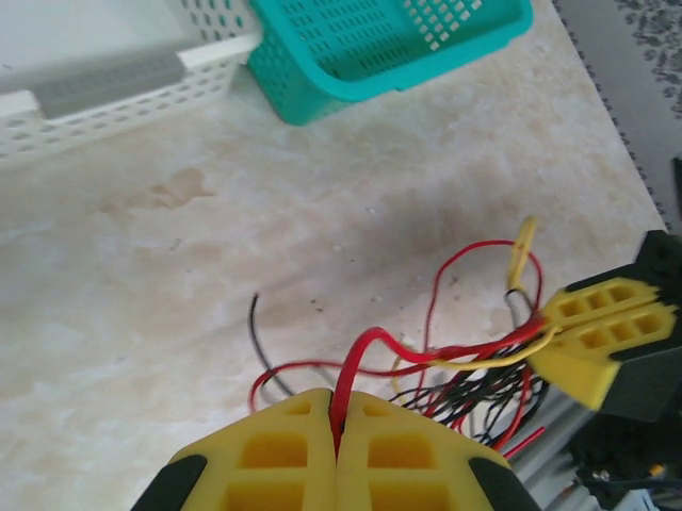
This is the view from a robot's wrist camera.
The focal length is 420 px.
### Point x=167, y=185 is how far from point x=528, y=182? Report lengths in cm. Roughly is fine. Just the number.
38

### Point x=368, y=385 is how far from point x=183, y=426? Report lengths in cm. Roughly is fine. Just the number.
14

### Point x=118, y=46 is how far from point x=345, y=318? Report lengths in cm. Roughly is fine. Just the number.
27

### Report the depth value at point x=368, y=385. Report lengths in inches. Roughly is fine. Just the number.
13

